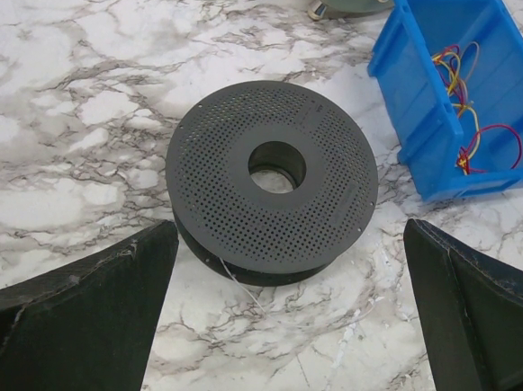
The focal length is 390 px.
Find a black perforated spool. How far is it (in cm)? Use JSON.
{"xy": [264, 125], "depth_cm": 38.1}
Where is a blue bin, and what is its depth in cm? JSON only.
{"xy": [438, 18], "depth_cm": 49.4}
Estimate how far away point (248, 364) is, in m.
0.347
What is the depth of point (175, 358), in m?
0.336
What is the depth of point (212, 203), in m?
0.335
